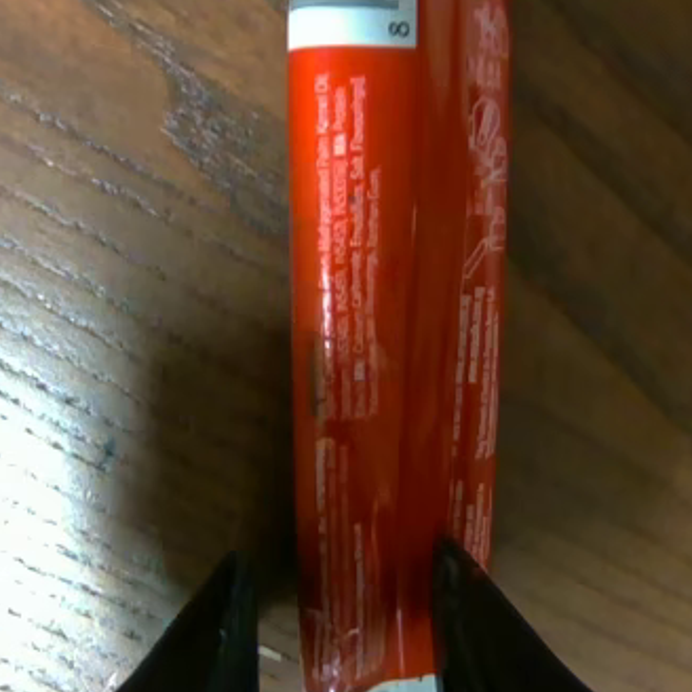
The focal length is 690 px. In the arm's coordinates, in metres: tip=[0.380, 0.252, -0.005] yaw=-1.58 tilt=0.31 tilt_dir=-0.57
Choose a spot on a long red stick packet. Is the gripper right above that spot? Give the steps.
Long red stick packet: pixel (399, 41)
Spot straight below the gripper: (323, 604)
Offset right in the picture ≈ 0.007 m
Offset up in the picture ≈ 0.072 m
Picture right, in the arm's axes = (cos(yaw), sin(yaw)) = (cos(-1.58), sin(-1.58)) = (-0.009, -1.000)
Picture up, in the arm's axes = (-sin(yaw), cos(yaw)) = (1.000, -0.009)
Move = offset right * picture right + offset up * picture up = 0.007 * (-0.009, -1.000) + 0.072 * (1.000, -0.009) = (0.072, -0.008) m
Target = tip + move = (0.380, 0.252) + (0.072, -0.008) = (0.452, 0.244) m
Length of the move = sqrt(0.072^2 + (-0.008)^2) = 0.072 m
Lined up (within 0.02 m)? 0.072 >= 0.02, so no
